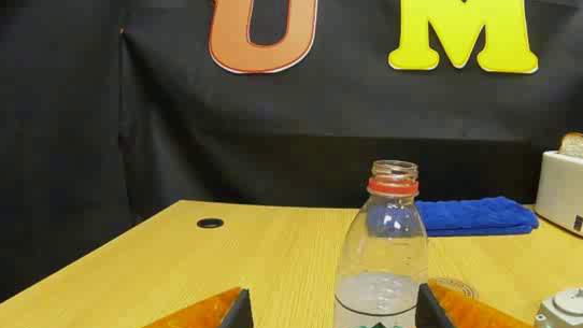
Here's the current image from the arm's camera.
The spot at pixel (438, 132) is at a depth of 65.7 centimetres.
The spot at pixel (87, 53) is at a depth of 66.6 centimetres.
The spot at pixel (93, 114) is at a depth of 70.7 centimetres.
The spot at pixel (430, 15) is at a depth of 62.7 centimetres.
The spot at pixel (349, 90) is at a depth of 69.7 centimetres.
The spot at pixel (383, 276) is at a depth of 18.9 centimetres.
